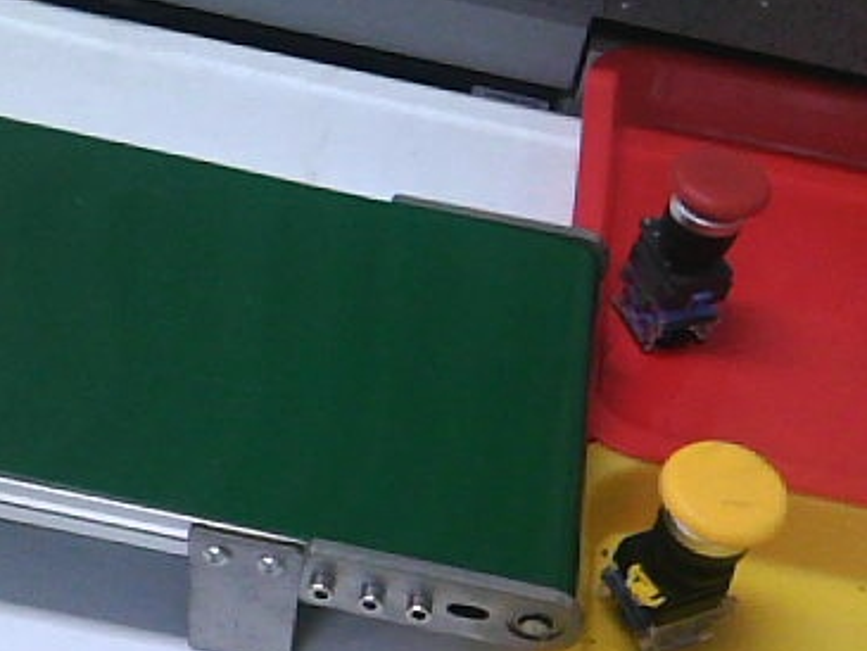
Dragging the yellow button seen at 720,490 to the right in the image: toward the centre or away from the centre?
away from the centre

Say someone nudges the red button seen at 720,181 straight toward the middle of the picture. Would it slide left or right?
left

